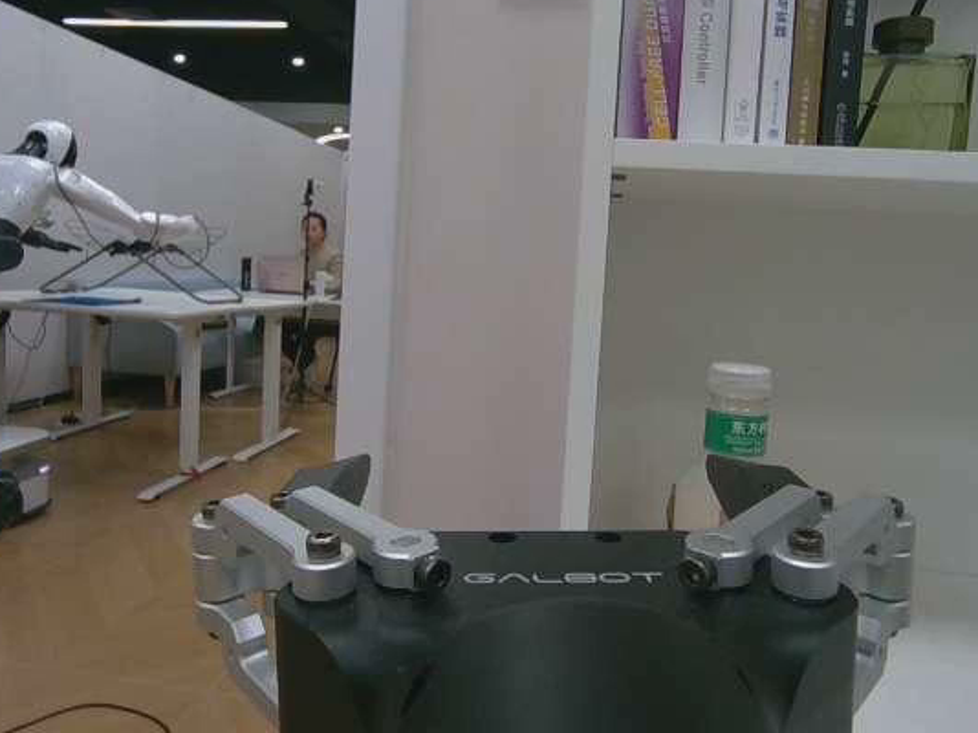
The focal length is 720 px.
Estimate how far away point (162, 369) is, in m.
4.277
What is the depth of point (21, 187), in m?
2.506
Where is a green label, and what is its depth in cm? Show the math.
Position in the image: (729, 435)
Opposite edges: (706, 431), (766, 438)
Size in the image = sqrt((766 - 706)**2 + (438 - 431)**2) = 60 px
Physical size ~ 3.9 cm
Distance = focal length * physical size / size in the image = 720 * 3.9 / 60 = 46.8 cm
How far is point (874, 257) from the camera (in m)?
0.657
